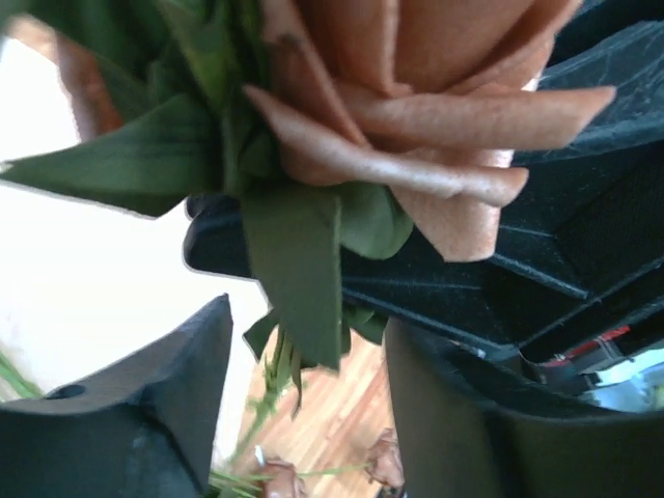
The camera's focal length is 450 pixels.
Prompt: Can you tell how far the point at (457, 209) is from the camera? Answer in metres.
Response: The point at (457, 209) appears at a camera distance of 0.077 metres.

Prompt: In this picture, how far from the camera is the point at (100, 253)? Answer in metres.
Response: The point at (100, 253) appears at a camera distance of 0.411 metres.

Prompt: how far apart the point at (99, 319) and the point at (431, 411)
Answer in metres.
Response: A straight line from the point at (99, 319) to the point at (431, 411) would be 0.371 metres long.

Prompt: What's the as-the-crow-flies distance from the point at (524, 320) to the point at (100, 253)? Answer in metres.
Response: From the point at (524, 320) to the point at (100, 253) it is 0.403 metres.

